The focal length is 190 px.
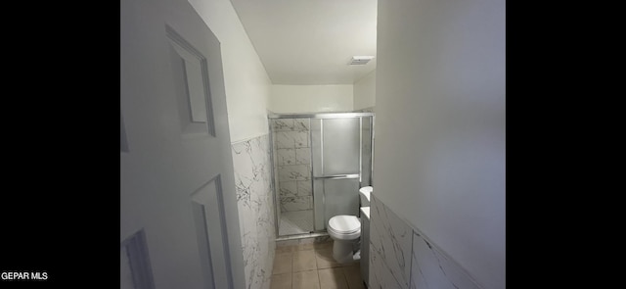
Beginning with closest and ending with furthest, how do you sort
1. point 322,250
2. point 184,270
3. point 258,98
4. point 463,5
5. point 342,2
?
point 184,270
point 463,5
point 342,2
point 258,98
point 322,250

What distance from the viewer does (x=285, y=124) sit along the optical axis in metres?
2.72

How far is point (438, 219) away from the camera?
0.59 meters

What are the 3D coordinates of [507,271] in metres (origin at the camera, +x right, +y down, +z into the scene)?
(0.41, 0.27, 0.40)

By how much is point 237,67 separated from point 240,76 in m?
0.06

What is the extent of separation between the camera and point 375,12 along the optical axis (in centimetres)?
106

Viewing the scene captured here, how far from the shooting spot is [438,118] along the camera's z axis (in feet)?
1.88

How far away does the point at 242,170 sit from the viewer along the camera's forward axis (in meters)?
1.07

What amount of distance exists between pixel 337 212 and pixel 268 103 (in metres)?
1.70

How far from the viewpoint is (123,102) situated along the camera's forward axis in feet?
0.84

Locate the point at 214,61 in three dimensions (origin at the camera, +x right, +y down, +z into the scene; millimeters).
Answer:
(-321, -271, 617)

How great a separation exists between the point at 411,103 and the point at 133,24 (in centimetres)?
76

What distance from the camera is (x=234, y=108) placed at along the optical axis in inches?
38.6

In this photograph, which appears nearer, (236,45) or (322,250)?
(236,45)

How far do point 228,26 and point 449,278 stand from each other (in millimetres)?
1347

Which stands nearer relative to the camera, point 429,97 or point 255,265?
point 429,97

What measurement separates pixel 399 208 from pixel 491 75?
573 mm

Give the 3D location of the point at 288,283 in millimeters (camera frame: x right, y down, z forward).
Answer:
(-227, 1264, 1720)

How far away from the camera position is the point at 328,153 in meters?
2.54

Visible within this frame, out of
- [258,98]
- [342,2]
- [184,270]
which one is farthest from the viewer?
[258,98]

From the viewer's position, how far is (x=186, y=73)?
1.49 ft

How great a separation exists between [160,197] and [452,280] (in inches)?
30.2

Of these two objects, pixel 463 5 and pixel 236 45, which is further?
pixel 236 45
